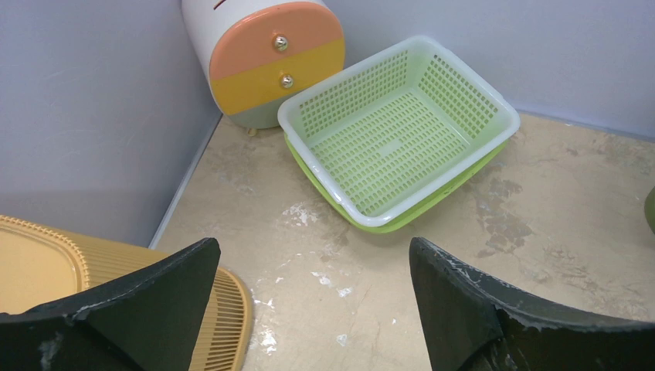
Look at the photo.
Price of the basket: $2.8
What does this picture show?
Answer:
A pale green perforated basket sits in a brighter green tray on a worn surface, with a striped drum-shaped object behind it, a ribbed tan object at the lower left and two dark gripper fingers in front.
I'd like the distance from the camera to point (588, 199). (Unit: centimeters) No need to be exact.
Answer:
~62 centimeters
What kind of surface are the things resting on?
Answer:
They are on a worn, beige-brown surface with pale scuffs and stains.
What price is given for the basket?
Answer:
The basket's price is given as $2.8.
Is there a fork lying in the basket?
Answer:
No, there isn't.
